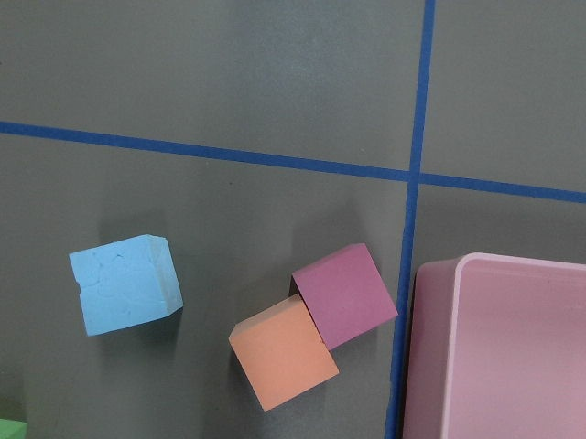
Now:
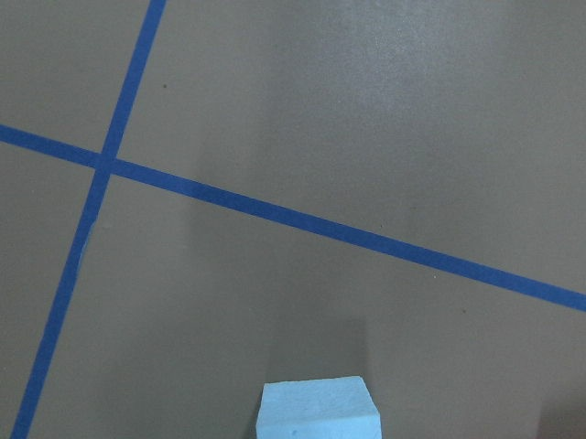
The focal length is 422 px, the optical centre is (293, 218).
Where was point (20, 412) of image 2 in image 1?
out of view
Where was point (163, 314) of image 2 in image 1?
[25, 219]
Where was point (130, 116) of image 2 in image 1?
out of view
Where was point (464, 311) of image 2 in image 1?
[231, 180]
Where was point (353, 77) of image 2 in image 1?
[131, 39]
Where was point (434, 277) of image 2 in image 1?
[207, 162]
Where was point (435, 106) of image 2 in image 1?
[189, 50]
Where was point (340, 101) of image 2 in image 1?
[124, 56]
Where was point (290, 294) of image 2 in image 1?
[111, 190]
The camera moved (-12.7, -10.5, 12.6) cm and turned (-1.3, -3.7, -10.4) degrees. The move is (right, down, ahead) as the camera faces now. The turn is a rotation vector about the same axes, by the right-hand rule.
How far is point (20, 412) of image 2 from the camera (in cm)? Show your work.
In image 1: out of view, so can't triangulate
Depth by eye ~ 25.5 cm
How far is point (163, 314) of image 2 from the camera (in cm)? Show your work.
In image 1: (25, 219)
Lens distortion: small
Corrected for the turn = (25, 219) rotated by (1.3, 3.7, 10.4) degrees = (66, 165)
Disparity in y = 165 - 314 = -149 px
Pixels from centre = 165 - 218 = -53 px
Depth = (focal length * move down - pixels from centre * move ahead) / disparity = (422 * (-10.5) - (-53) * 12.6) / (-149) = (-4431 - (-667.8)) / (-149) = -3763.2 / (-149) = 25.3 cm
